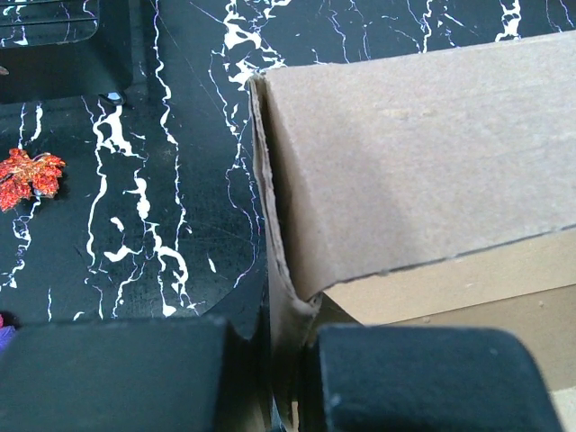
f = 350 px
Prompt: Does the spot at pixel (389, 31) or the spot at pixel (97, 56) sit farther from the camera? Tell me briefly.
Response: The spot at pixel (389, 31).

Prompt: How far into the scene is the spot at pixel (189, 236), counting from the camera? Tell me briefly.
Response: 233 millimeters from the camera.

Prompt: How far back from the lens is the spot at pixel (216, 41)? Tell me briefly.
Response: 263 millimeters, roughly.

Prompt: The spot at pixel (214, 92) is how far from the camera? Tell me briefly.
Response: Estimated at 255 millimeters.

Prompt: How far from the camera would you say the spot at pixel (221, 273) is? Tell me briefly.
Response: The spot at pixel (221, 273) sits about 229 millimeters away.

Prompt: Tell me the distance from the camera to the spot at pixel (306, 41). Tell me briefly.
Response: Its depth is about 267 millimeters.

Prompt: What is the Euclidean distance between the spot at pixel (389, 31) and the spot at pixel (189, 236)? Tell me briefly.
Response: That's roughly 219 millimeters.

